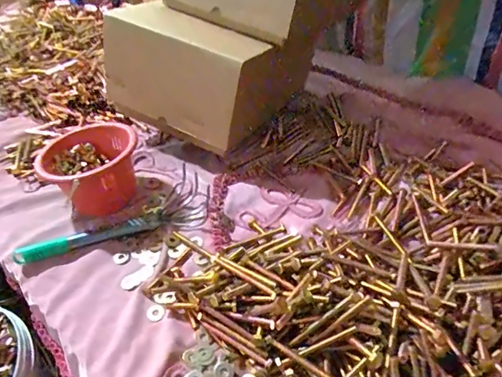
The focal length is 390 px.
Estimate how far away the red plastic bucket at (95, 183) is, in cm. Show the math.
Endpoints: (34, 169), (134, 169)
Actual span ≈ 18.4 cm
Span in pixels = 134 - 34 = 100 px
Depth = focal length · actual span / span in pixels = 390 · 18.4 / 100 = 71.8 cm
